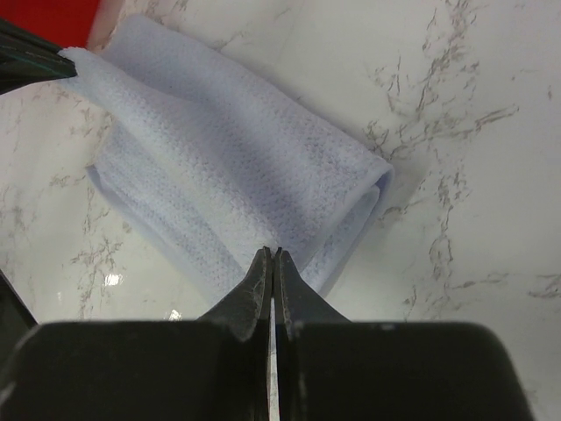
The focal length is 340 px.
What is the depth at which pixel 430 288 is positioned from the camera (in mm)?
177

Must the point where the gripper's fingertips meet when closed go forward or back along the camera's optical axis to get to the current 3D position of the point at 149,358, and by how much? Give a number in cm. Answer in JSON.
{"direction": "back", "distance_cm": 11.7}

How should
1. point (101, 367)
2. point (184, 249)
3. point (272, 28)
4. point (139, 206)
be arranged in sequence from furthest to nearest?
point (139, 206) > point (184, 249) > point (272, 28) > point (101, 367)

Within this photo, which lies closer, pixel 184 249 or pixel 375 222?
pixel 375 222

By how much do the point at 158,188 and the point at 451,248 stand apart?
0.21m

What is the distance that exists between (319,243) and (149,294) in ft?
0.58

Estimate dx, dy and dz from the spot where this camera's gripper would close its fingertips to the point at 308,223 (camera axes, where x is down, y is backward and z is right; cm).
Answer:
(-1.5, -2.7, 1.7)

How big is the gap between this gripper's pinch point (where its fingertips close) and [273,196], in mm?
47

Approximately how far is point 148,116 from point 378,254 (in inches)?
6.06

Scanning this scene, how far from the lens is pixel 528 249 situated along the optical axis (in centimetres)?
15.7

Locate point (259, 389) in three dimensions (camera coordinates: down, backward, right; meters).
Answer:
(0.032, -0.061, -0.003)

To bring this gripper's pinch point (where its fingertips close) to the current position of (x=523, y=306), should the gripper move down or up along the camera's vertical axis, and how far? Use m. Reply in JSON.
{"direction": "down", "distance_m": 0.023}

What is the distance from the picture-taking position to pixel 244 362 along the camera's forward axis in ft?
0.15

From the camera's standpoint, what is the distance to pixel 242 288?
101mm

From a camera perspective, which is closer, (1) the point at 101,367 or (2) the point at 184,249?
(1) the point at 101,367

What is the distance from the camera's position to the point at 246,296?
9.5 centimetres

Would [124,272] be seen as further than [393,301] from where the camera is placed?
Yes

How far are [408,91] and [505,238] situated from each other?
0.09m

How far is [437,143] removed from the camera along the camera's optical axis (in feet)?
0.58

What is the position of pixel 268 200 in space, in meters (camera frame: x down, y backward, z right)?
(-0.006, -0.183, -0.005)

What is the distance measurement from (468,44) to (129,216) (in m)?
0.27

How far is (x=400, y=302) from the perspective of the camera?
185 mm

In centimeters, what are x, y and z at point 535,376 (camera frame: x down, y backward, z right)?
(7.5, -15.4, 11.7)

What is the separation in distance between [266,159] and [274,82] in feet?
0.20

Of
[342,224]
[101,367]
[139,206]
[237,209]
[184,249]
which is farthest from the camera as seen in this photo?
[139,206]

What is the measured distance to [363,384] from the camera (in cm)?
3.0

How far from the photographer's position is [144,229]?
0.28 m
